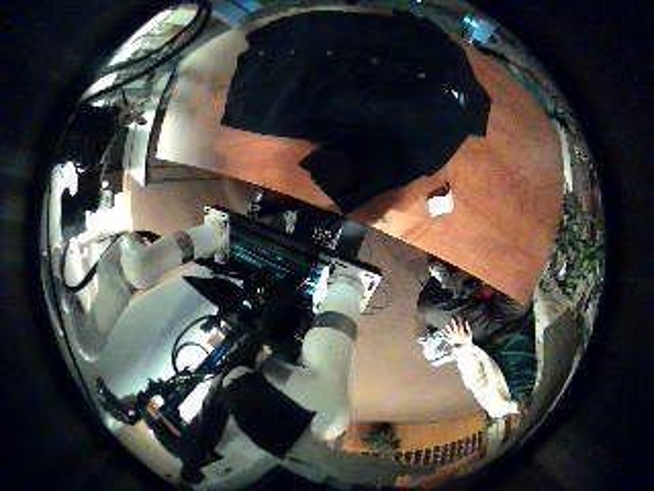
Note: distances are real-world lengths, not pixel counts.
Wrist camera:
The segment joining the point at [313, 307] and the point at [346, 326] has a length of 8 in.
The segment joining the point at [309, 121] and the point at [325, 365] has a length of 16 in.
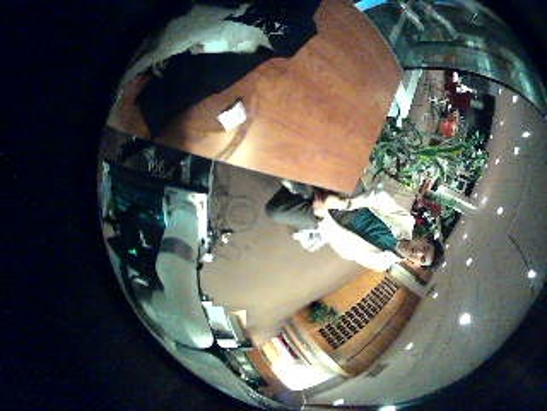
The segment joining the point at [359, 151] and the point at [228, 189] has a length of 39 in.
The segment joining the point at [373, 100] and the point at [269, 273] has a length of 85 in.
